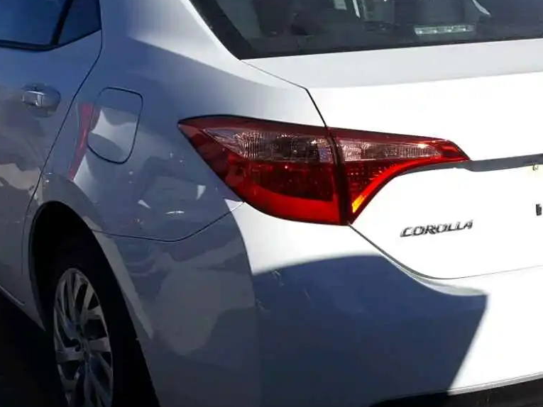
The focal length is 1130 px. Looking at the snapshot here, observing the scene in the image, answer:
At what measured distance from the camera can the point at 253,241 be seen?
8.26 ft

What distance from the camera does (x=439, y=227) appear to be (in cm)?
257

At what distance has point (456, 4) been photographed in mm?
3316

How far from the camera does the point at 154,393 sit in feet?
9.71

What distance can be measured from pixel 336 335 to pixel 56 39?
145 cm

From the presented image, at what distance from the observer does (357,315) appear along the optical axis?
2.51 meters

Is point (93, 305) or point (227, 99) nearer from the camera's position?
point (227, 99)

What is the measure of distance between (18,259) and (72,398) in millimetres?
484

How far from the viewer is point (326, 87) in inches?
101

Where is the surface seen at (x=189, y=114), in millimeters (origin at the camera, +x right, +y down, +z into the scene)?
(-195, -211, 2675)

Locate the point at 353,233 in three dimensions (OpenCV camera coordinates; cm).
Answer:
(18, 7, 252)

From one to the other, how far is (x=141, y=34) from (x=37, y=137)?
1.67 ft

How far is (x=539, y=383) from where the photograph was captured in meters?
2.68

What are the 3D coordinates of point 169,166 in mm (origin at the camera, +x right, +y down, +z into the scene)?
(-241, -87, 2691)

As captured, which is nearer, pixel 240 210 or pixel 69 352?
pixel 240 210

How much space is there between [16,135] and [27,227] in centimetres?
29

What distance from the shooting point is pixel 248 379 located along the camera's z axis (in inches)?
102

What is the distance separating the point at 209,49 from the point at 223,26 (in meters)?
0.13

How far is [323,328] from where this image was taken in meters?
2.51

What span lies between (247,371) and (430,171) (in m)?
0.62

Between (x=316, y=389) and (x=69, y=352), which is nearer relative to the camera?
(x=316, y=389)
